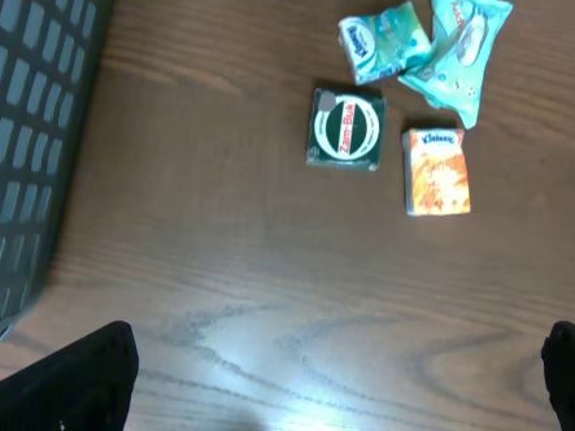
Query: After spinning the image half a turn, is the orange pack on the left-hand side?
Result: Yes.
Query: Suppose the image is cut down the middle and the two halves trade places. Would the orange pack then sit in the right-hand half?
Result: No.
